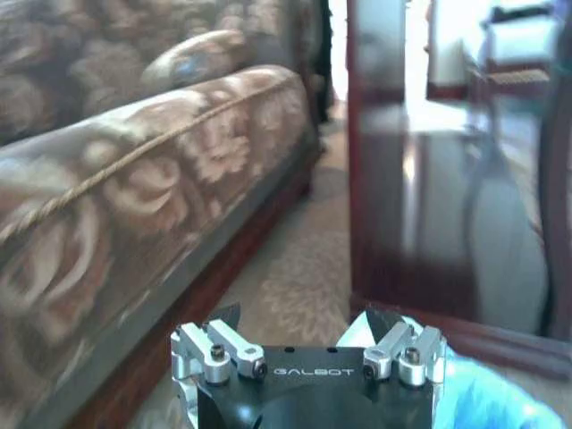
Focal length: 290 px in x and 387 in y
The actual distance between the garbage bag at (486, 392) and the spot at pixel (483, 164) is close to thirty-six centimetres.
From the viewpoint of this photo, the garbage bag at (486, 392) is twenty-nine centimetres away.
From the viewpoint of this photo, the spot at pixel (189, 245) is fifty-six centimetres away.
Of the two, the spot at pixel (340, 164) and the spot at pixel (87, 74), the one nearest the camera is the spot at pixel (87, 74).
The spot at pixel (162, 273) has a depth from the camera of fifty-one centimetres.
As for the spot at pixel (483, 164) and the spot at pixel (371, 231), the farther away is the spot at pixel (371, 231).
